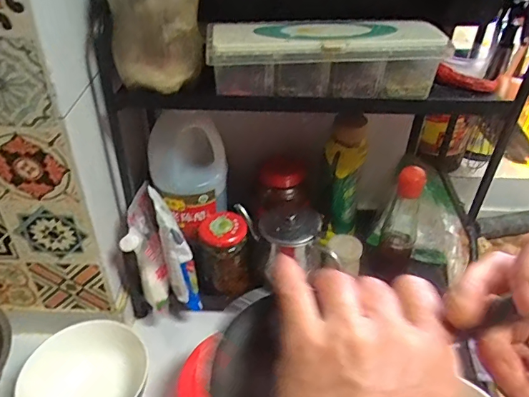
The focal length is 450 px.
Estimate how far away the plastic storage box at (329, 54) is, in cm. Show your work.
Edge pixels: (205, 53), (452, 53)
Actual size ≈ 29.6 cm
Apparent size = 452 - 205 = 247 px
Distance from the camera = focal length · actual size / apparent size = 450 · 29.6 / 247 = 53.9 cm
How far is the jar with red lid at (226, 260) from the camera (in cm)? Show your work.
Edge pixels: (222, 211), (227, 298)
Actual size ≈ 13.4 cm
Apparent size = √((227 - 222)² + (298 - 211)²) = 87 px
Distance from the camera = focal length · actual size / apparent size = 450 · 13.4 / 87 = 69.3 cm
